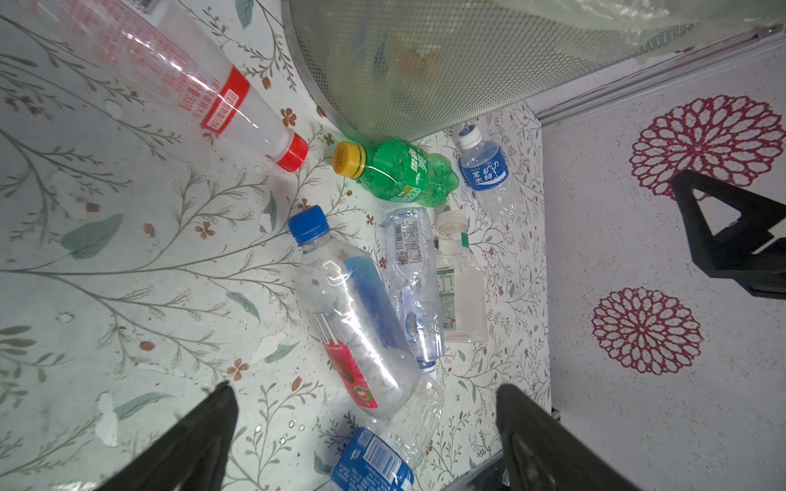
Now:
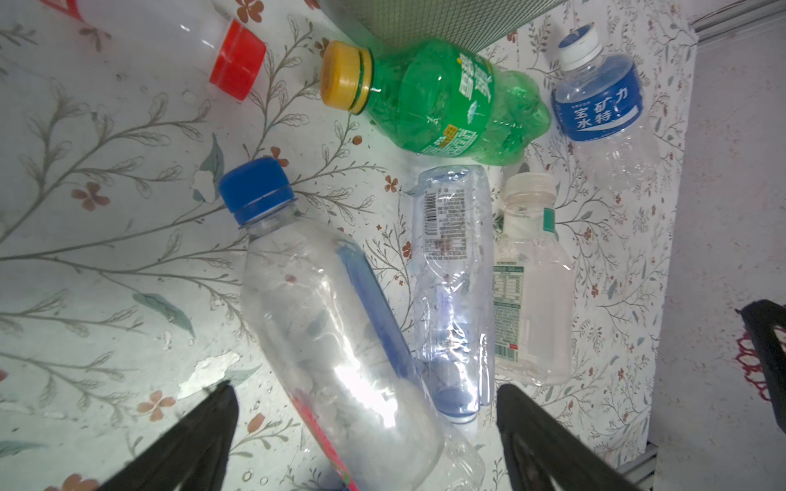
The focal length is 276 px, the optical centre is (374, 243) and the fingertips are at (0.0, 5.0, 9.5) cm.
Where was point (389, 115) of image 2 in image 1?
[373, 180]
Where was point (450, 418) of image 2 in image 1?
[419, 369]
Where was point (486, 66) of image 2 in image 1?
[422, 154]
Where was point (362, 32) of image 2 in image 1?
[350, 130]
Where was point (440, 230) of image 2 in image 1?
[405, 245]
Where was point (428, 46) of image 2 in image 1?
[393, 144]
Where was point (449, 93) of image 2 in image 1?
[405, 168]
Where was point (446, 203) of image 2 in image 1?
[407, 229]
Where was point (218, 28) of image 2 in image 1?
[287, 137]
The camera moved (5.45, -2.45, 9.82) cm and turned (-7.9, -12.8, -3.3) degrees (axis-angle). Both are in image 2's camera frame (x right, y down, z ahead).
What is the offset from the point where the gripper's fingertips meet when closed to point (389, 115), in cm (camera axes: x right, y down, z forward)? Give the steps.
In image 1: (373, 180)
Lens distortion: small
Corrected for the turn = (373, 180) rotated by (7.9, 12.8, 3.3) degrees = (442, 138)
Shift in x = 442 - 389 = 53 px
Pixels from centre = 442 - 374 = 68 px
Depth = (focal length * move right - pixels from centre * move ahead) / shift = (276 * 5.45 - 68 * 9.82) / 53 = (1504.2 - 667.76) / 53 = 836.44 / 53 = 15.8 cm
Right of the camera ≈ 0.9 cm
Down from the camera ≈ -6.8 cm
Offset = (right, down, depth) - fingertips = (0.9, -6.8, 15.8) - (0.0, 5.0, 9.5) = (0.9, -11.8, 6.3) cm
Between the fingers? no
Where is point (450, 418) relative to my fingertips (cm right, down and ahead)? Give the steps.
In image 1: (419, 369)
Lens distortion: small
Corrected for the turn = (419, 369) rotated by (7.9, 12.8, 3.3) degrees = (475, 335)
Shift in y = 335 - 418 = -83 px
Pixels from centre = 335 - 243 = 92 px
Depth = (focal length * move down - pixels from centre * move ahead) / shift = (276 * (-2.45) - 92 * 9.82) / (-83) = (-676.2 - 903.44) / (-83) = -1579.64 / (-83) = 19.0 cm
Right of the camera ≈ 5.3 cm
Down from the camera ≈ 11.4 cm
Offset = (right, down, depth) - fingertips = (5.3, 11.4, 19.0) - (0.0, 5.0, 9.5) = (5.3, 6.4, 9.5) cm
Between the fingers? no
